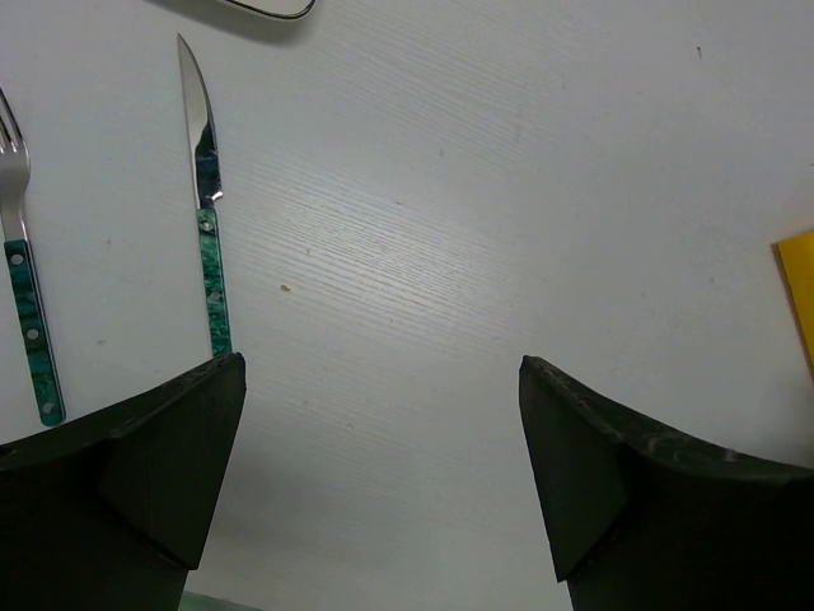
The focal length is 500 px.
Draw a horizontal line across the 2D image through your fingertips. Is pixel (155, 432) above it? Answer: no
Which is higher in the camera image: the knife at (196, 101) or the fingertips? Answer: the knife at (196, 101)
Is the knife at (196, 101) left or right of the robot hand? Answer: left
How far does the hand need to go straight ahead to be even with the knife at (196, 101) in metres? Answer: 0.239 meters
